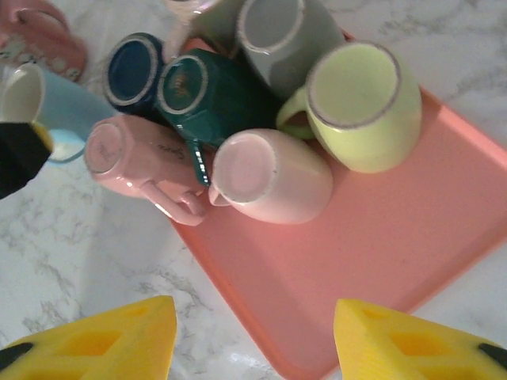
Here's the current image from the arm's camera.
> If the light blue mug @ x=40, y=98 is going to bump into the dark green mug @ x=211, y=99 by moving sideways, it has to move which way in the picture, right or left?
Right.
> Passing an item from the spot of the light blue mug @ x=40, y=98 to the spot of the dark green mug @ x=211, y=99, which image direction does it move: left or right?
Right.
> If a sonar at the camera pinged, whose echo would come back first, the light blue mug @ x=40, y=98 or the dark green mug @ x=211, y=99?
The dark green mug.
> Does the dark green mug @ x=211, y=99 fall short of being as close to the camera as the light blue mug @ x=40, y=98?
No.
